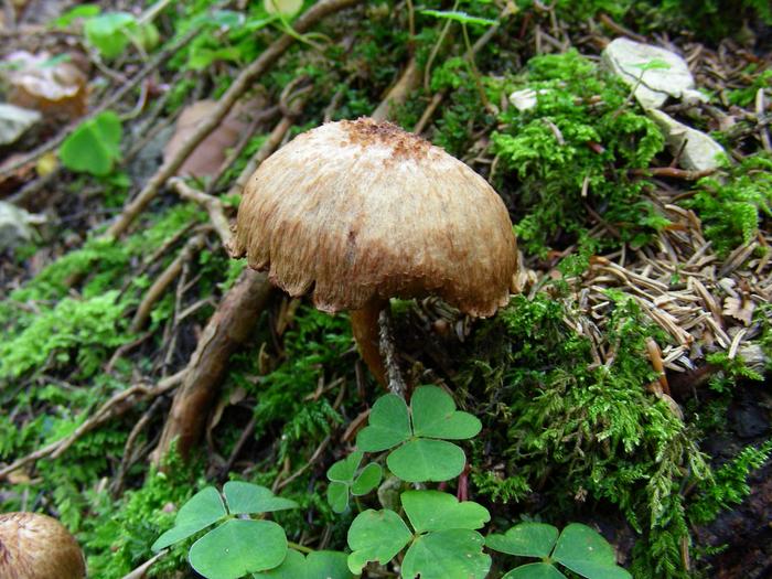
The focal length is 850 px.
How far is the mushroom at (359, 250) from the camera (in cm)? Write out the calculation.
Edges: (290, 140), (492, 315)
Actual span ≈ 7.1 cm
Apparent span = sqrt((492 - 290)^2 + (315 - 140)^2) = 267 px
Distance = focal length * actual span / apparent span = 850 * 7.1 / 267 = 22.6 cm
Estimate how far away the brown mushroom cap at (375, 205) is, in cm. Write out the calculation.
Edges: (231, 244), (517, 244)
Actual span ≈ 7.4 cm
Apparent span = 517 - 231 = 286 px
Distance = focal length * actual span / apparent span = 850 * 7.4 / 286 = 22.0 cm
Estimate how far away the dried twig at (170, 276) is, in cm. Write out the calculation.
Edges: (205, 230), (130, 328)
Actual span ≈ 4.6 cm
Apparent span = sqrt((205 - 130)^2 + (328 - 230)^2) = 123 px
Distance = focal length * actual span / apparent span = 850 * 4.6 / 123 = 31.8 cm
